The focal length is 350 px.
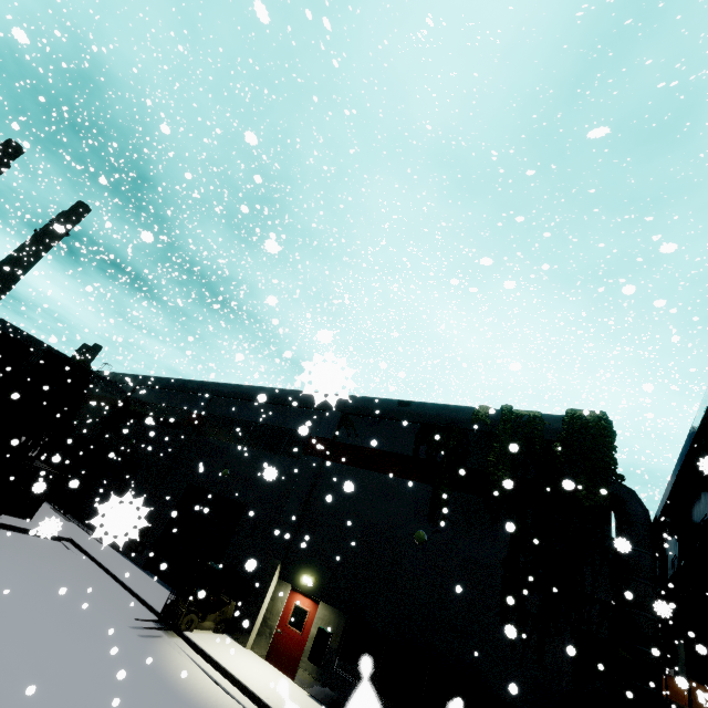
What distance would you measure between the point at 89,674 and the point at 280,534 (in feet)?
24.8

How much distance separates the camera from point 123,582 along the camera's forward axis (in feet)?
49.1

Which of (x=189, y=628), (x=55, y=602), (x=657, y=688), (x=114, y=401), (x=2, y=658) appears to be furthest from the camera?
(x=114, y=401)

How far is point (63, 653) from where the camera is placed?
29.0 ft

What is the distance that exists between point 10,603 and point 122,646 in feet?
11.1

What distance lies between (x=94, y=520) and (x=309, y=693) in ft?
48.4

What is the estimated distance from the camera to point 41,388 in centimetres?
2327

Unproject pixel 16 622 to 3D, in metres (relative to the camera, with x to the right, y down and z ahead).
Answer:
(-8.91, 7.07, 9.33)

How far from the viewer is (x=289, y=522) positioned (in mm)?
15477

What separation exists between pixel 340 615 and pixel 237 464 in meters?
9.58

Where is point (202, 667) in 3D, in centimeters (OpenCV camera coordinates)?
(-465, 966, 1091)

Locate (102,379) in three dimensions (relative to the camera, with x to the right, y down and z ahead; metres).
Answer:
(-24.46, 2.53, 34.41)

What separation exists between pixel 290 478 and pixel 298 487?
3.07 ft

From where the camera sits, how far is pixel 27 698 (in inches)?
272

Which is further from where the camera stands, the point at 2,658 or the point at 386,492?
the point at 386,492

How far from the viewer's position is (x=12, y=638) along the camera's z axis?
8.58 metres

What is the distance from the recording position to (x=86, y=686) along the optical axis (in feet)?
26.2

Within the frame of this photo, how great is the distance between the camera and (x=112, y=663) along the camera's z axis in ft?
30.5

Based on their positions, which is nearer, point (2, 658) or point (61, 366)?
point (2, 658)

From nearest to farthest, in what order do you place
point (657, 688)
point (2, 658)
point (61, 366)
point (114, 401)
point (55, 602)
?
point (2, 658) < point (657, 688) < point (55, 602) < point (61, 366) < point (114, 401)

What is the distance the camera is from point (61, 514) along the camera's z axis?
77.8ft

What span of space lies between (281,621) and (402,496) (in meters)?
6.50

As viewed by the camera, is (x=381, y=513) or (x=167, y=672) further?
(x=381, y=513)
